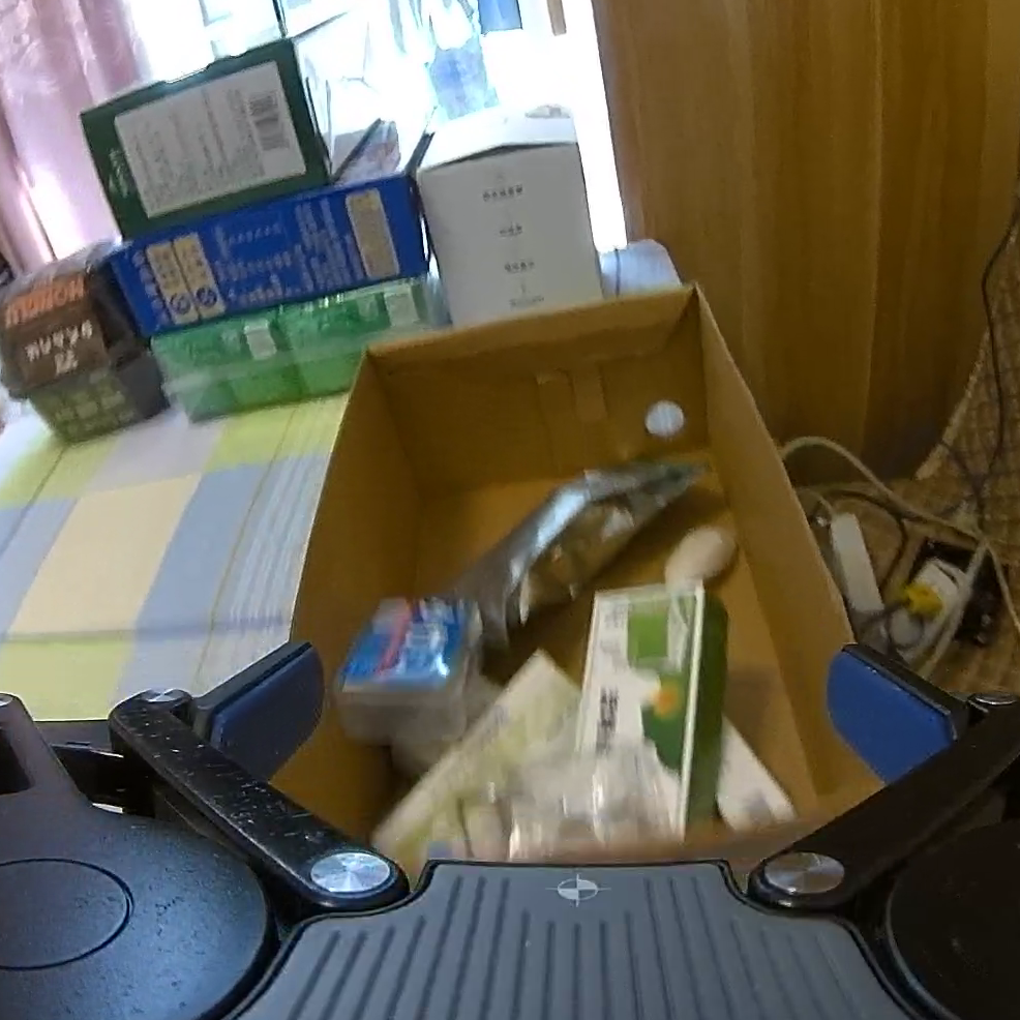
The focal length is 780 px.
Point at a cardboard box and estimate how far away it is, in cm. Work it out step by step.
Location: (501, 180)
Opposite edges: (428, 227), (586, 198)
Apparent span = √((586 − 428)² + (227 − 198)²) = 161 px
Physical span ≈ 12.7 cm
Distance = focal length × physical span ÷ apparent span = 780 × 12.7 ÷ 161 = 61.5 cm
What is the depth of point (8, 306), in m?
0.584
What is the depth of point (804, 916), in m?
0.052
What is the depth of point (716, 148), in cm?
74.7
